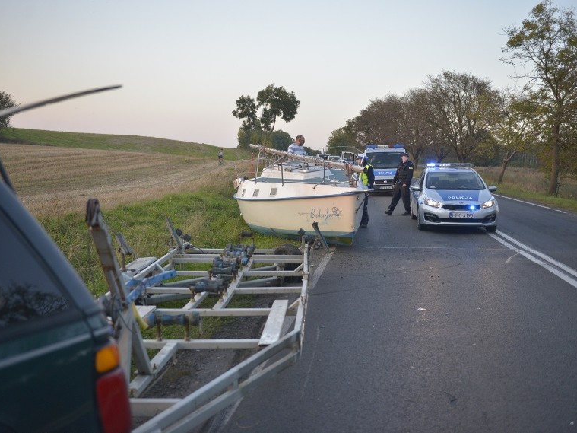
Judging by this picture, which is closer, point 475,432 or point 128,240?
point 475,432

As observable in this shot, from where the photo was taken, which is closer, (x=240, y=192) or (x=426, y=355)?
(x=426, y=355)

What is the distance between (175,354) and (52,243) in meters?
2.57

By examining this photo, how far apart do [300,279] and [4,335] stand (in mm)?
6042

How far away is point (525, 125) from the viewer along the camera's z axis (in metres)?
32.2

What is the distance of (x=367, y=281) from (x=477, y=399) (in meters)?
4.19

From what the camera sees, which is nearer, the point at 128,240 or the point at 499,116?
the point at 128,240

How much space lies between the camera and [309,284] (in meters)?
6.24

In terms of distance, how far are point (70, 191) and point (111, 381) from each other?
24.2 meters

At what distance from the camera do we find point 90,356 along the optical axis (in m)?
2.04

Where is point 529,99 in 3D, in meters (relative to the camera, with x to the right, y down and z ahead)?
(13.59, -6.60, 30.45)

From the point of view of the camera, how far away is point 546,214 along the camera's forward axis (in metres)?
18.2

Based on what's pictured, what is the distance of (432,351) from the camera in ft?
17.3

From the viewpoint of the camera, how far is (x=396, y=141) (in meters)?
63.2

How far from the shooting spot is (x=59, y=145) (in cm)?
5987

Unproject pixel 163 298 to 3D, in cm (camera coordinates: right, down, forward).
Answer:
(-134, 89, 587)

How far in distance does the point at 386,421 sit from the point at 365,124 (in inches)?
2859

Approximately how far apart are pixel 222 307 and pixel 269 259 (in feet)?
6.63

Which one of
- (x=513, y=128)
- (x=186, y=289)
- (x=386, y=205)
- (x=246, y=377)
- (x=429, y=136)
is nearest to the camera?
(x=246, y=377)

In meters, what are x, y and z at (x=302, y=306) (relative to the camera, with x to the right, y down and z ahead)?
(0.12, 0.75, 4.57)

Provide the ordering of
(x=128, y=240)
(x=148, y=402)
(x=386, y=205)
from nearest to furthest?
(x=148, y=402) < (x=128, y=240) < (x=386, y=205)

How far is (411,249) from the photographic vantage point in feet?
36.8

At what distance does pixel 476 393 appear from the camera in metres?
4.30
